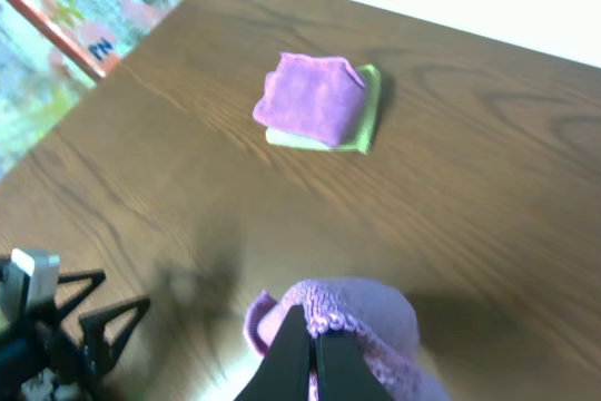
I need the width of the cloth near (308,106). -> 11.3 centimeters
